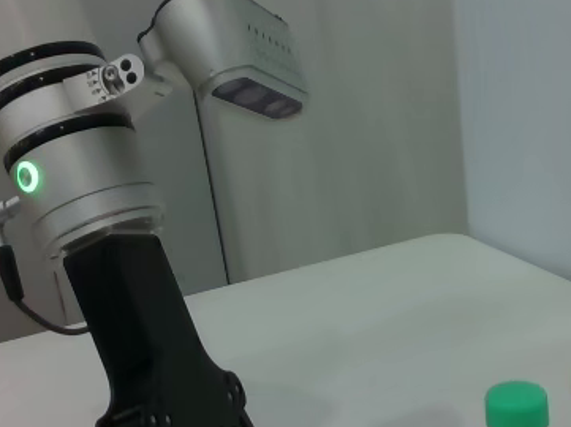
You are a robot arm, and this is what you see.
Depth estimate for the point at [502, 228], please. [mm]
about 842 millimeters
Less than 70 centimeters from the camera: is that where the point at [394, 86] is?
no
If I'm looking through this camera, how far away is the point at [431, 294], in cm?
about 75.8 centimeters
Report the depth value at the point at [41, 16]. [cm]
about 39.9 centimeters
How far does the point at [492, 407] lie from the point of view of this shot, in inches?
about 12.4 inches
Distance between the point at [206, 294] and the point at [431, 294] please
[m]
about 0.194 meters
